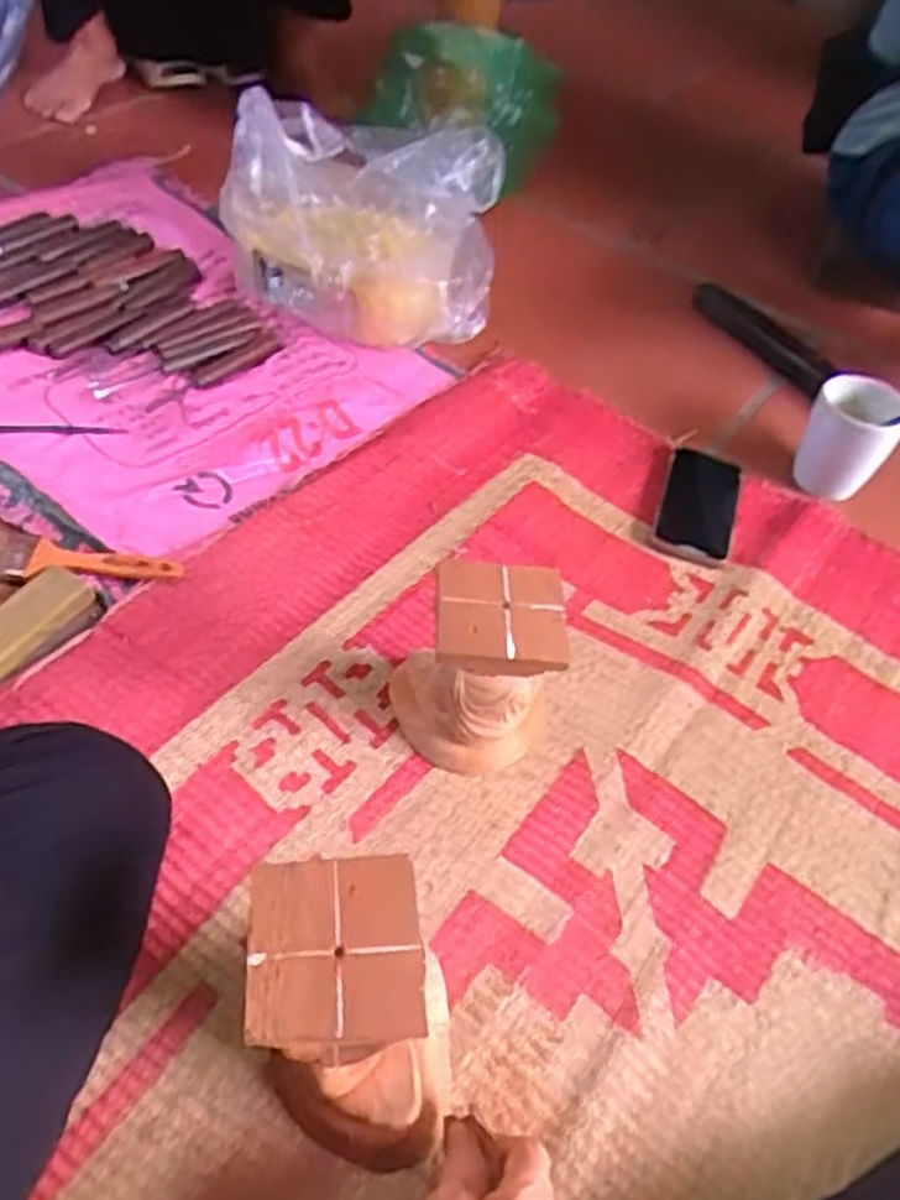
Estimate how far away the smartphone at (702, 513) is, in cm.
82.8
